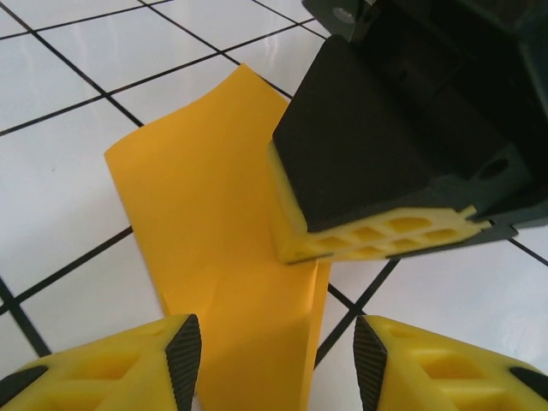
Input: More than 5.1 centimeters between the camera and the spot at [218, 376]?
Output: yes
Input: Camera-wise, the spot at [62, 271] or the spot at [110, 144], which is closer?
Output: spot at [62, 271]
Input: What is the depth value of the spot at [469, 261]? Answer in centimeters. Roughly is fine.
Output: 18
Input: Along the viewing direction, how far away is the spot at [461, 181]? Answer in centimeters. Roughly is fine.
Output: 7
Input: Verify: the spot at [402, 215] has smaller depth from the camera than the spot at [62, 67].
Output: yes
